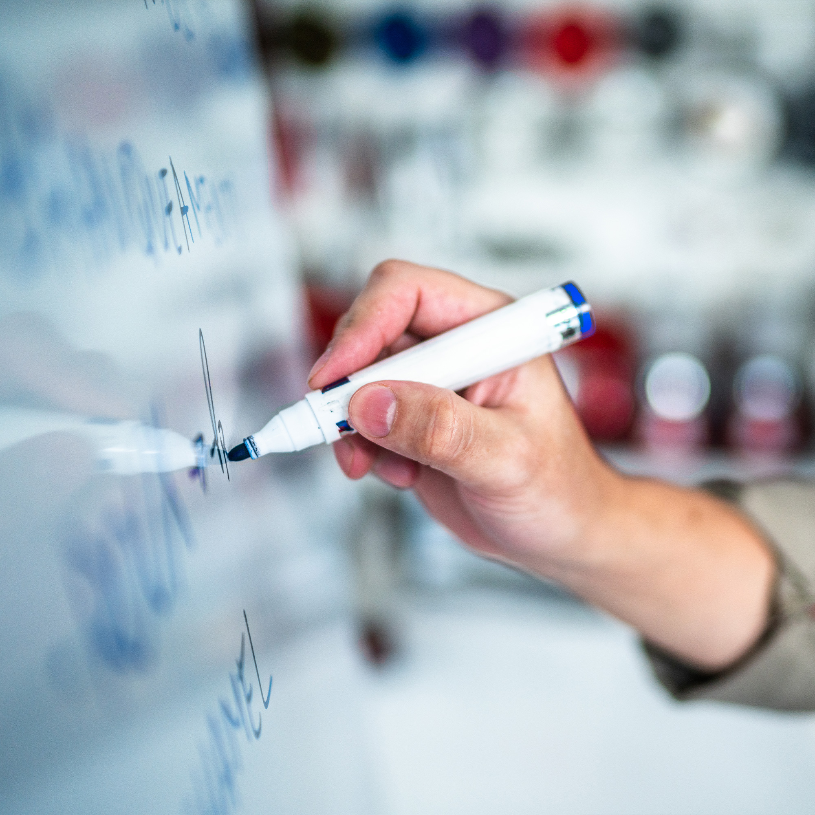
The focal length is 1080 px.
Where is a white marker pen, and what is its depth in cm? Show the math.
Position in the image: (434, 366)
Edge pixels: (229, 451), (586, 302)
Size in the image = √((586 - 229)² + (451 - 302)²) = 387 px
Real size ≈ 11.8 cm
Distance from the camera = focal length · real size / size in the image = 1080 · 11.8 / 387 = 32.9 cm
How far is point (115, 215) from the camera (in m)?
0.272
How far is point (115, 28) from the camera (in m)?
0.282
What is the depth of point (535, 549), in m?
0.383
